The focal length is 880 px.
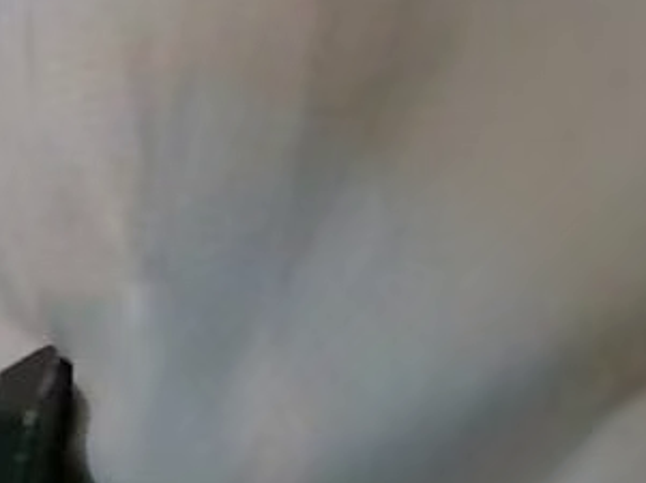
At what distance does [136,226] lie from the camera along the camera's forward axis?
7.5 centimetres

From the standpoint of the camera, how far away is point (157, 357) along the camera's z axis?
0.259ft

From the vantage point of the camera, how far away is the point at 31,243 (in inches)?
3.36

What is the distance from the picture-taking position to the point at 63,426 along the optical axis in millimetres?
80

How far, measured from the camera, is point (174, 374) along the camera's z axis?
0.259 ft

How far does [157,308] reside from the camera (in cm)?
7.7

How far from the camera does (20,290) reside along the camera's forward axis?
0.284 ft
